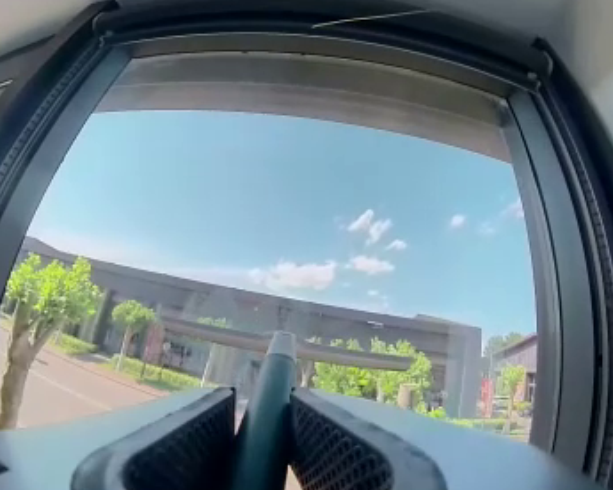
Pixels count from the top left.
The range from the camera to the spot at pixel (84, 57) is 32.6 centimetres.
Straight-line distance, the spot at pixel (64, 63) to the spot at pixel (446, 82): 68.2 centimetres.
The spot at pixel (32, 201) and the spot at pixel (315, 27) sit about 50.8 centimetres from each other.
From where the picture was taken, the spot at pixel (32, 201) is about 28.1 centimetres away.
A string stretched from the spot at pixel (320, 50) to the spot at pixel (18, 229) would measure 55.3 centimetres.
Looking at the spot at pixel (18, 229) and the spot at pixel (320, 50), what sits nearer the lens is the spot at pixel (18, 229).
